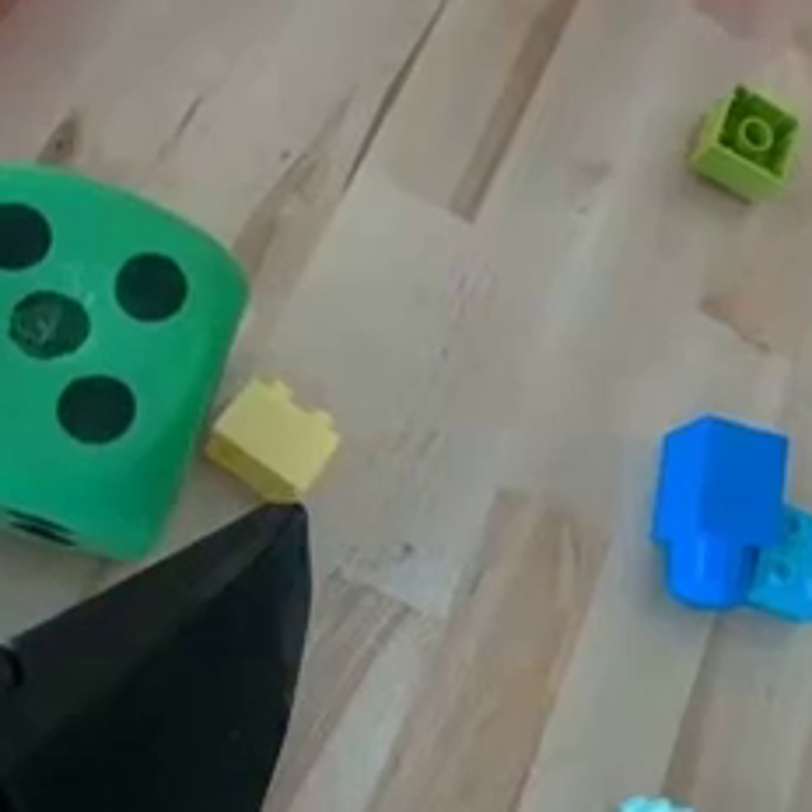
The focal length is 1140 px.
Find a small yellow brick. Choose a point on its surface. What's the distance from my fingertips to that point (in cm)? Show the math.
Where the fingertips would meet: pixel (671, 545), depth ≈ 11.0 cm
Small yellow brick: pixel (271, 442), depth ≈ 31.9 cm
Ahead = object depth − fingertip depth = 31.9 − 11.0 = 20.9 cm
Right of the fingertips ≈ -9.3 cm
Down from the fingertips ≈ 0.8 cm
Distance = √(ahead² + right² + down²) = √(20.9² + (-9.3)² + 0.8²) = 22.9 cm
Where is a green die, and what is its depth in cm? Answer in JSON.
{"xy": [40, 337], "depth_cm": 26.1}
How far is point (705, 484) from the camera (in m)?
0.365
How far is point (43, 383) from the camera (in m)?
0.257
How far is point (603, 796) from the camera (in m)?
0.356
